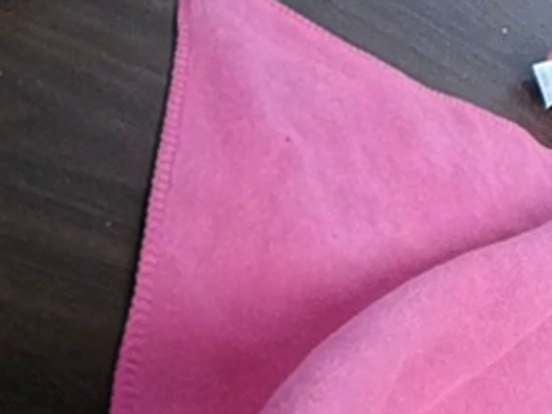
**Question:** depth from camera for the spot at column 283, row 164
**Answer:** 232 millimetres

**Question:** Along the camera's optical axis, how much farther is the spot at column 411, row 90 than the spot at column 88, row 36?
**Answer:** 67 millimetres

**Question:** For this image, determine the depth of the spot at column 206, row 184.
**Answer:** 214 millimetres

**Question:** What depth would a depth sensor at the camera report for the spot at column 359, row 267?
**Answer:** 227 millimetres

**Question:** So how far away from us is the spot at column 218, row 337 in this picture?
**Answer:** 189 millimetres

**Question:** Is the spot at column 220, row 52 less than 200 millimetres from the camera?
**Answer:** No

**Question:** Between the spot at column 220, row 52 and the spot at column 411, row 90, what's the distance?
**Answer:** 92 millimetres

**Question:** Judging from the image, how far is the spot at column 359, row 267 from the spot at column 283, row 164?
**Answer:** 44 millimetres

